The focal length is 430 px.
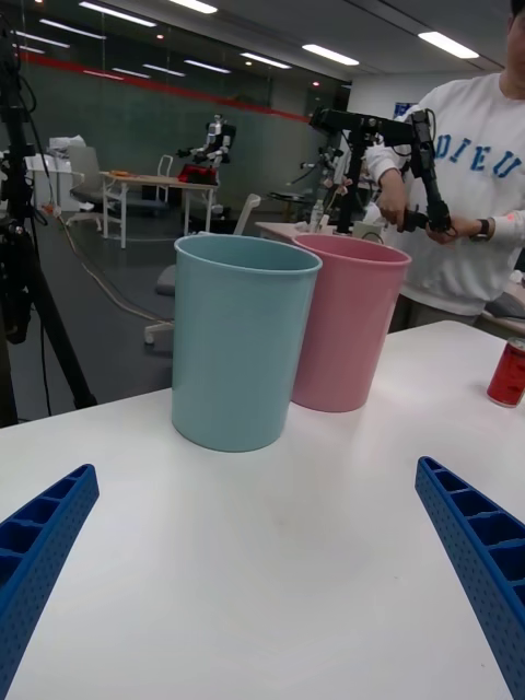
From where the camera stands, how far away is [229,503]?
0.389m

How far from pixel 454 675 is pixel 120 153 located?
5339 millimetres

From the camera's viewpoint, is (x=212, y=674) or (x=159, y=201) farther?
(x=159, y=201)

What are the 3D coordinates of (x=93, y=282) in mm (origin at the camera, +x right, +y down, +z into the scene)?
(-1218, -507, 3118)

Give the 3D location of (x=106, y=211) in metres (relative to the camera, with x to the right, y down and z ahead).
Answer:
(-1.468, -1.340, 4.073)

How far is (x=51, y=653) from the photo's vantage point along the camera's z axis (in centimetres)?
26.0

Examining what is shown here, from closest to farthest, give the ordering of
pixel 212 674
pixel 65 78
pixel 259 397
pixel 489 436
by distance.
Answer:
pixel 212 674, pixel 259 397, pixel 489 436, pixel 65 78

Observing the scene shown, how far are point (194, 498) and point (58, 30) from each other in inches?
210.24

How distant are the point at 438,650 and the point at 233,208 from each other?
5.395 metres

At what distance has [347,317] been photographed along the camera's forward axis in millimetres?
493

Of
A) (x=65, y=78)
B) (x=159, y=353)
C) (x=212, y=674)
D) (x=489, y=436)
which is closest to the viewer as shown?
(x=212, y=674)

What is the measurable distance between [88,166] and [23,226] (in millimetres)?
3890

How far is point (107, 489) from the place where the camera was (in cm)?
37.8

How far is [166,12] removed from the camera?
4.272 meters

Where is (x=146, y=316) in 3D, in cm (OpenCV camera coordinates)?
(-71.7, -22.3, 268.2)

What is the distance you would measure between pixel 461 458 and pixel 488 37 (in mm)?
5103

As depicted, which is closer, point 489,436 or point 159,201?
point 489,436

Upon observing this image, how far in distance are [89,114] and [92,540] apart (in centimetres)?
524.3

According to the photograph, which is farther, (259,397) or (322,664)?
(259,397)

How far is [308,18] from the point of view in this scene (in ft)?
13.622

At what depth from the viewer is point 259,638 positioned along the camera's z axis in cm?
29.2

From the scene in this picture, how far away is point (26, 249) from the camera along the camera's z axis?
67.5cm

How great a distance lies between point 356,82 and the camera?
525.5 cm
